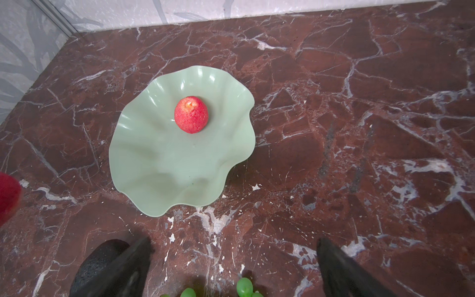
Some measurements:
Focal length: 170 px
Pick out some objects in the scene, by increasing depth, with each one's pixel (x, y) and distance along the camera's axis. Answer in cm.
- red apple: [191, 114]; 26.8 cm
- green wavy bowl: [160, 166]; 29.0 cm

